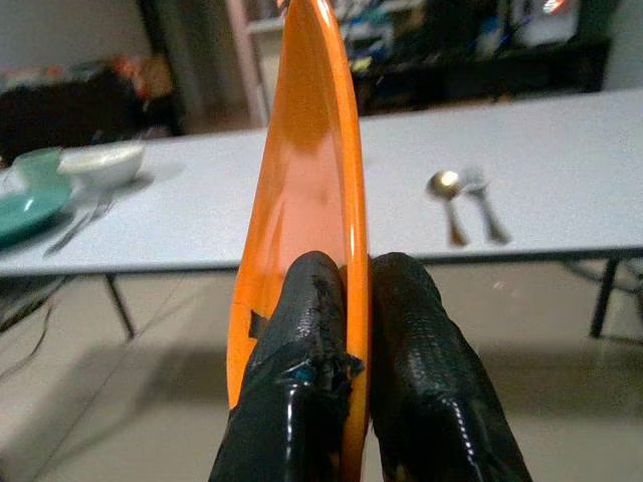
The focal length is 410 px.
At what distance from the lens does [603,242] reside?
1.321 ft

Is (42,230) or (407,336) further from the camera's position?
(42,230)

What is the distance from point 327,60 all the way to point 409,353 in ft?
0.190

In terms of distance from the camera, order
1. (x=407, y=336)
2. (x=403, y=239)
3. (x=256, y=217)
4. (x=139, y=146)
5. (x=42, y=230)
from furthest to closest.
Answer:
(x=139, y=146) → (x=42, y=230) → (x=403, y=239) → (x=256, y=217) → (x=407, y=336)

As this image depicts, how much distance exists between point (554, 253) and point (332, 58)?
40.4 cm

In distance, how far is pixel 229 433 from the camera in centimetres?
5.9

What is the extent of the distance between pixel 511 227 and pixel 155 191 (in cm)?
59.8

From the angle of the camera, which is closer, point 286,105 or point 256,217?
point 286,105

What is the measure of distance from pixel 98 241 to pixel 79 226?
85mm

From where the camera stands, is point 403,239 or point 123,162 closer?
point 403,239

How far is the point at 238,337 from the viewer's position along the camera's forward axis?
0.693 feet

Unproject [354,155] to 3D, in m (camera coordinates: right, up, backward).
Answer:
(0.006, 0.015, -0.073)

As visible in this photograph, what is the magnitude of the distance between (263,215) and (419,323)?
136mm

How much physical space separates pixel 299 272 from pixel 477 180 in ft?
1.761

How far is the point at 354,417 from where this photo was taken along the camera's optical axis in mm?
61

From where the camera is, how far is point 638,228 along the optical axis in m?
0.416

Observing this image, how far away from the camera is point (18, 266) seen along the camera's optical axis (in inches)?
20.53

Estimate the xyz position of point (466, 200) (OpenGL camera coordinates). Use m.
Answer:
(0.188, 0.048, -0.520)

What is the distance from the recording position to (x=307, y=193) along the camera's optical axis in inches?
5.92

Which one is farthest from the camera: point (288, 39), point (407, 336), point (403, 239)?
point (403, 239)

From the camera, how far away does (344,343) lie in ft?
0.210

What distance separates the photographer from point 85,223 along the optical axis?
636mm

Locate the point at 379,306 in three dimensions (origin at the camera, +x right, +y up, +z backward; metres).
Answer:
(0.010, -0.012, -0.072)
